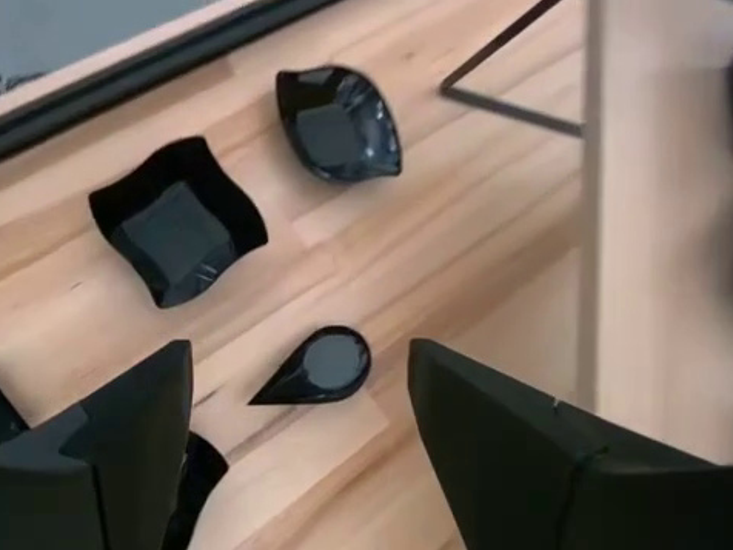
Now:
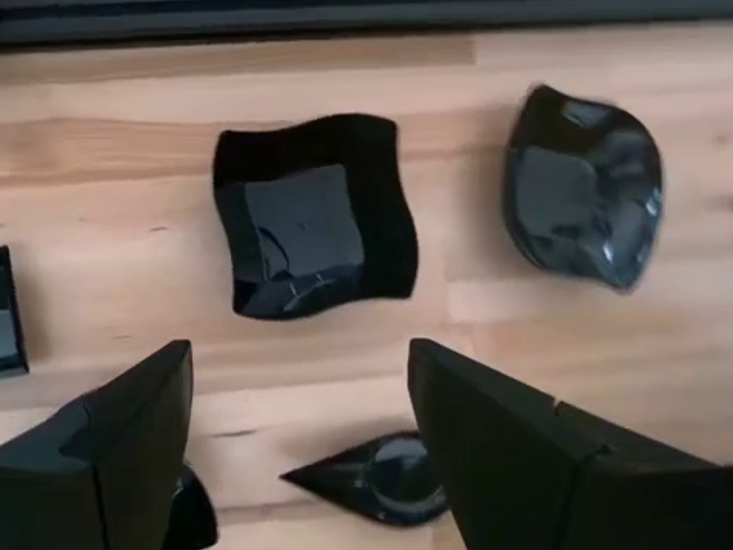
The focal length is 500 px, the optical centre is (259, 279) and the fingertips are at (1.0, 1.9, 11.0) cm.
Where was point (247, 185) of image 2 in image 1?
[123, 224]
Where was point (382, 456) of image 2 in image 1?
[308, 356]
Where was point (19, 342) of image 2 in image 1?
[17, 417]
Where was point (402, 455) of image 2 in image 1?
[321, 349]
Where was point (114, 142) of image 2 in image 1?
[12, 239]
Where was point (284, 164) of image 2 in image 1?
[143, 197]
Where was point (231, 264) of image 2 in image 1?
[142, 279]
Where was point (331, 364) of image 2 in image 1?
[246, 313]
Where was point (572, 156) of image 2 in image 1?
[326, 105]
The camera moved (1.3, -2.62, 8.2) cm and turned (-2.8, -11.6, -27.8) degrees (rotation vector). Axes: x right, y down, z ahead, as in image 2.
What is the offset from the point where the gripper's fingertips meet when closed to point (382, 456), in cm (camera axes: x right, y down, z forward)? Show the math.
Match in image 1: (308, 356)
Lens distortion: small
Corrected for the turn = (308, 356) rotated by (2.8, 11.6, 27.8) degrees = (371, 373)
Disparity in y = 373 - 456 = -83 px
Pixels from centre = 373 - 279 = 94 px
Depth = (focal length * move down - pixels from centre * move ahead) / disparity = (500 * (-2.62) - 94 * 8.2) / (-83) = (-1310 - 770.8) / (-83) = -2080.8 / (-83) = 25.1 cm
Right of the camera = (x - centre x) * depth / focal length = (382 - 259) * 25.1 / 500 = 6.2 cm
Down from the camera = (y - centre y) * depth / focal length = (456 - 279) * 25.1 / 500 = 8.9 cm
From the fingertips = (right, down, depth) - fingertips = (6.2, 8.9, 25.1) - (1.0, 1.9, 11.0) = (5.2, 7.0, 14.1) cm
Between the fingers? no
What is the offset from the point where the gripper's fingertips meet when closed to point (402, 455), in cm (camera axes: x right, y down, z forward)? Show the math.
Match in image 1: (321, 349)
Lens distortion: small
Corrected for the turn = (321, 349) rotated by (2.8, 11.6, 27.8) degrees = (387, 373)
Disparity in y = 373 - 455 = -82 px
Pixels from centre = 373 - 279 = 94 px
Depth = (focal length * move down - pixels from centre * move ahead) / disparity = (500 * (-2.62) - 94 * 8.2) / (-82) = (-1310 - 770.8) / (-82) = -2080.8 / (-82) = 25.4 cm
Right of the camera = (x - centre x) * depth / focal length = (402 - 259) * 25.4 / 500 = 7.3 cm
Down from the camera = (y - centre y) * depth / focal length = (455 - 279) * 25.4 / 500 = 8.9 cm
From the fingertips = (right, down, depth) - fingertips = (7.3, 8.9, 25.4) - (1.0, 1.9, 11.0) = (6.3, 7.0, 14.4) cm
Between the fingers? no
